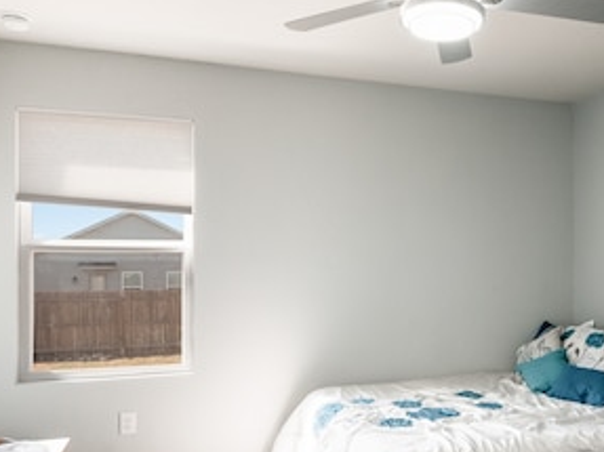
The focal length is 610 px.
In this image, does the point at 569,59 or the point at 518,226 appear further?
the point at 518,226

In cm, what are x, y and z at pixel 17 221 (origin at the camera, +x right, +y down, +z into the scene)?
(-156, -1, 381)

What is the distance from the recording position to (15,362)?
3.72 m

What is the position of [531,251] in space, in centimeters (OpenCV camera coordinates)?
(173, 19, 436)

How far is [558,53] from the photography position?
3459 millimetres

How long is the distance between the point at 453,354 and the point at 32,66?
10.4 feet

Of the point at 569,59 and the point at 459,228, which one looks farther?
the point at 459,228

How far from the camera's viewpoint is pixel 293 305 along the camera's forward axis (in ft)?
13.1

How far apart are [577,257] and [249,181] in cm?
250

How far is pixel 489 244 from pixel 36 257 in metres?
2.92

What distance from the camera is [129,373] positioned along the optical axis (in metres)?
3.84

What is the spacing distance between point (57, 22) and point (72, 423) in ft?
7.21

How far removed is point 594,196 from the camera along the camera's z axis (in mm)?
4228

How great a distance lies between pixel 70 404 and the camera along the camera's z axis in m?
3.74

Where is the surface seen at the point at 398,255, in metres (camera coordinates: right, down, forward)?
(0.69, 0.21, 4.18)

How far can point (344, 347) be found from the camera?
4.05m

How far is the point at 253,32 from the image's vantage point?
3427 mm

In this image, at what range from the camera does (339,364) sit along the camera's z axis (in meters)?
4.03

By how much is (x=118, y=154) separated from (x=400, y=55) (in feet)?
5.85

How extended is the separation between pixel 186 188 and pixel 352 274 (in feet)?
3.88
